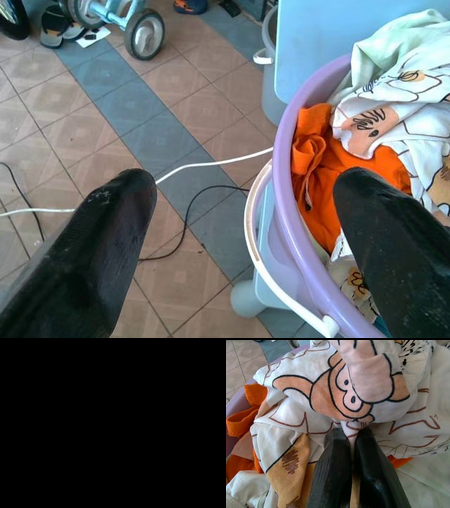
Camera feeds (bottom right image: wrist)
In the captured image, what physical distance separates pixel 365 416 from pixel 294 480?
64 millimetres

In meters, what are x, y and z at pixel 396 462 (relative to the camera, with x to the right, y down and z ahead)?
(0.046, 0.032, 0.114)

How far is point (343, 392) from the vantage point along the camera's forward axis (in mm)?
71

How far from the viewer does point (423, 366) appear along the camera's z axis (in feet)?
0.248

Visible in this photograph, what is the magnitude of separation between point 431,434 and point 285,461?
93mm

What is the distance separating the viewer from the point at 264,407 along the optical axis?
0.399 feet

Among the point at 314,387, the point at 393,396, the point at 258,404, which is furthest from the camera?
the point at 258,404

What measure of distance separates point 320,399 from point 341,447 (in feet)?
0.095

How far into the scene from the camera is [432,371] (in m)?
0.081

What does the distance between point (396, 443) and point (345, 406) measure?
0.050 metres

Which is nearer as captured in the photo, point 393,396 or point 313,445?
point 393,396

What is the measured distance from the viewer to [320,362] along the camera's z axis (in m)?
0.080

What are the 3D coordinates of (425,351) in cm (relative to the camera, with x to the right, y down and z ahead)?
(5.0, -4.0, 8.1)

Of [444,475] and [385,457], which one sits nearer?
[385,457]

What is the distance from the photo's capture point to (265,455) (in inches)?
4.01

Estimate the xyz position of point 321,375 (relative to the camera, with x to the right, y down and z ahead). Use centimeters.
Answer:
(-0.9, -2.6, 7.8)

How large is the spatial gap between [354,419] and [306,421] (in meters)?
0.040

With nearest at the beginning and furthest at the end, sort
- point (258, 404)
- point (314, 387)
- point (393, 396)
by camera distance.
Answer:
point (393, 396) → point (314, 387) → point (258, 404)

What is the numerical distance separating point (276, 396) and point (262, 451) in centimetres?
4.2

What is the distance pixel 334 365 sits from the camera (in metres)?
0.076

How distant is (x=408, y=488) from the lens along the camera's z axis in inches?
4.71

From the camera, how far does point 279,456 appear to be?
101 millimetres
